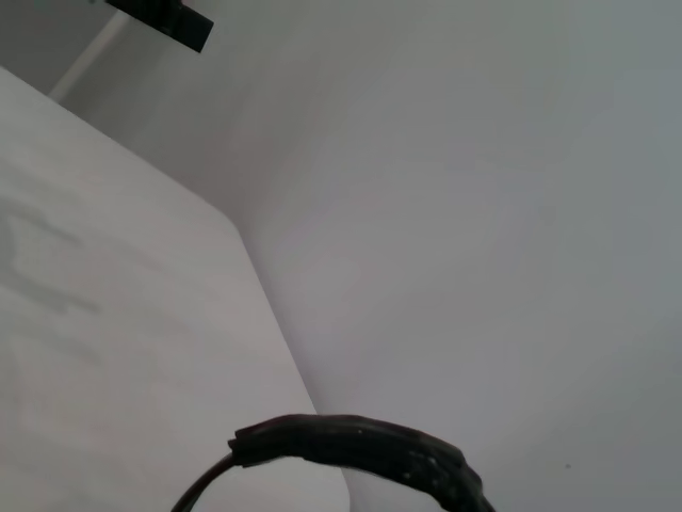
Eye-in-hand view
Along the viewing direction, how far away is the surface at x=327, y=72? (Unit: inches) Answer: Around 30.5 in.
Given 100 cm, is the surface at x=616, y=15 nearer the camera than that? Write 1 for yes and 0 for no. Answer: 1
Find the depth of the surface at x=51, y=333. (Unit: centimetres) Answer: Around 36.1 cm.
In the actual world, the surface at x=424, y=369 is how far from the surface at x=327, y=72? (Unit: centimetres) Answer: Around 40.8 cm.
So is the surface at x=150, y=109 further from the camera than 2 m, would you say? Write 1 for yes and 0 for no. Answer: 0
